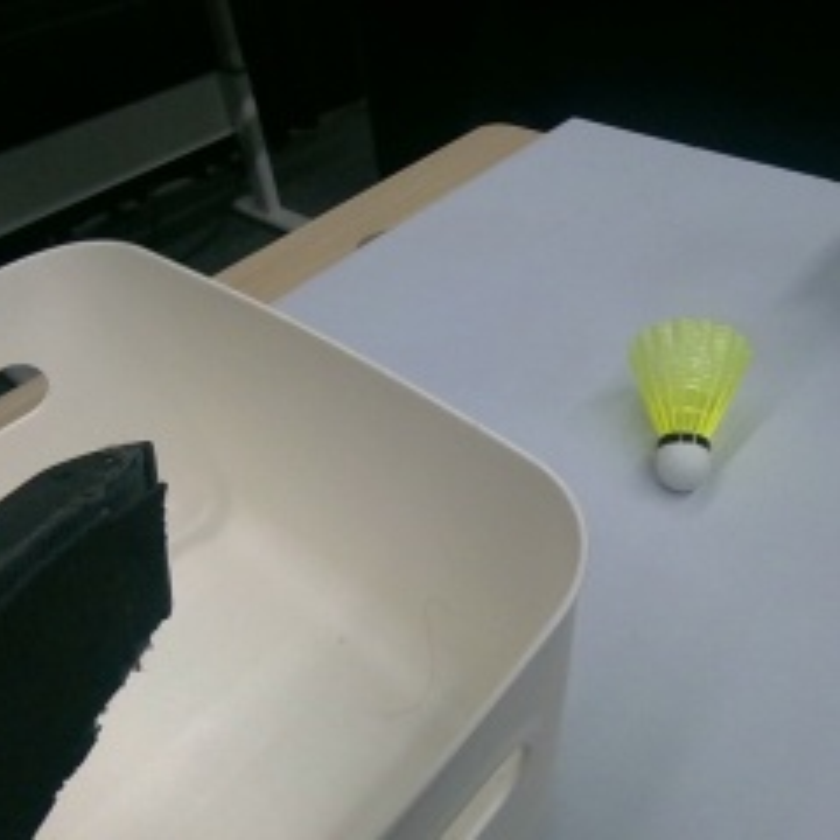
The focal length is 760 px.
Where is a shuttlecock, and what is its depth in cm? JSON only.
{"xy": [687, 351], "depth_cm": 38.7}
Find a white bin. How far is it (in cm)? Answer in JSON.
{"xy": [337, 708], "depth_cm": 30.6}
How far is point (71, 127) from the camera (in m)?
1.61
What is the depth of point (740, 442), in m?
0.41
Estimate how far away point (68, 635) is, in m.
0.07
